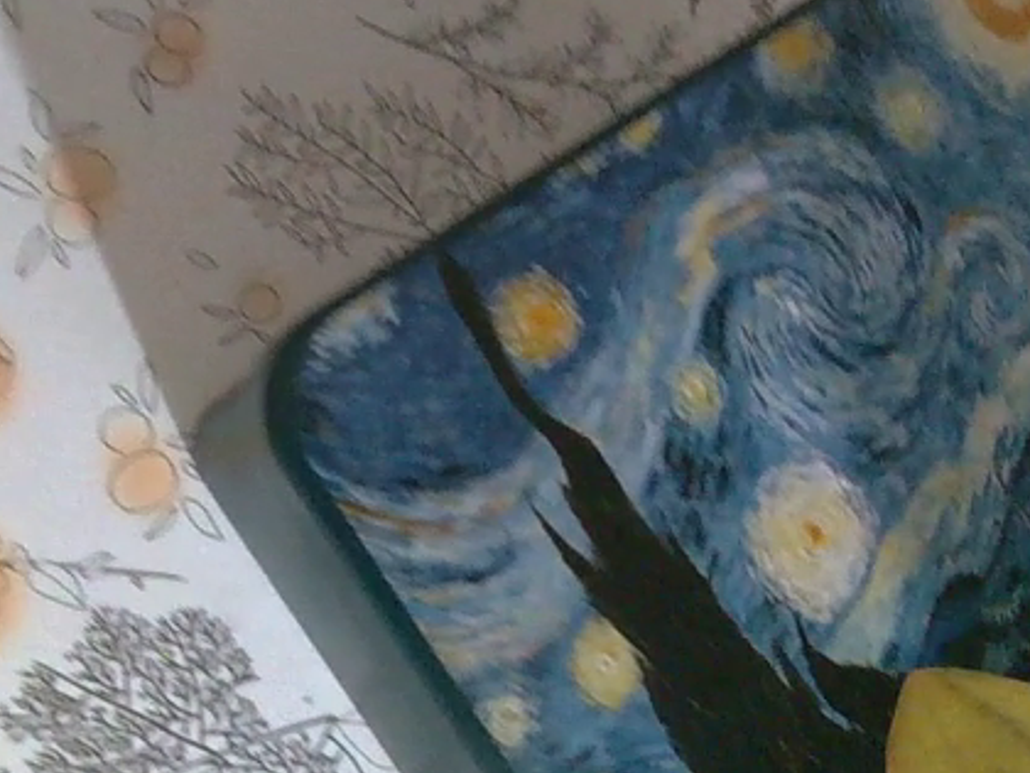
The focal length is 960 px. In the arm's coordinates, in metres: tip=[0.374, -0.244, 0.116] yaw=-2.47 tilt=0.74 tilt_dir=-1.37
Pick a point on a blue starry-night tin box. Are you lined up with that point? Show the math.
Blue starry-night tin box: pixel (768, 415)
Spot straight below the gripper: (214, 651)
Error right in the image ≈ 0.066 m
Error up in the image ≈ 0.037 m
Image right, in the arm's axes = (cos(yaw), sin(yaw)) = (cos(-2.47), sin(-2.47)) = (-0.783, -0.622)
Image up, in the arm's axes = (-sin(yaw), cos(yaw)) = (0.622, -0.783)
Move = error right * image right + error up * image up = 0.066 * (-0.783, -0.622) + 0.037 * (0.622, -0.783) = (-0.029, -0.070) m
Goal = tip + move = (0.374, -0.244) + (-0.029, -0.070) = (0.345, -0.314) m
Distance to move = sqrt((-0.029)^2 + (-0.070)^2) = 0.076 m
Lined up (within 0.02 m)? 0.076 >= 0.02, so no
